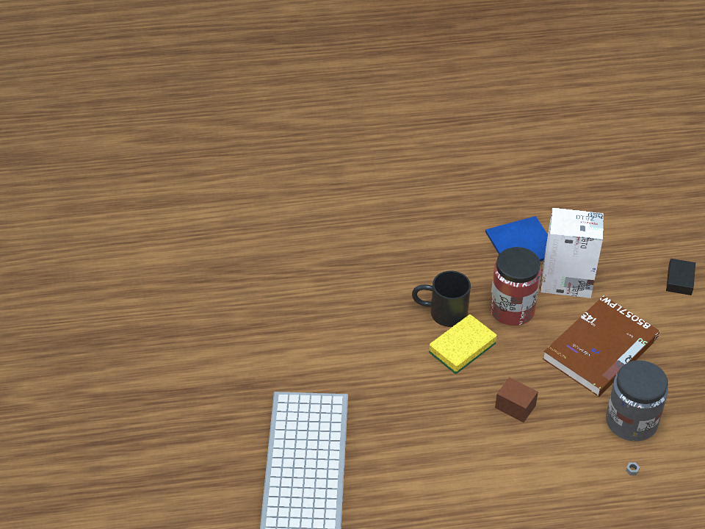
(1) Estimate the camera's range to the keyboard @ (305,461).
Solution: 2.15m
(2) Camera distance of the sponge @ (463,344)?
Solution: 2.31m
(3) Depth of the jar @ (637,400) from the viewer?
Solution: 2.11m
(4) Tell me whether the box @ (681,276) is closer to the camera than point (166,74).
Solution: yes
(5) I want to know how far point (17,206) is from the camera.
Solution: 2.58m
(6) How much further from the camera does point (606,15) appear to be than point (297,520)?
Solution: 0.94m
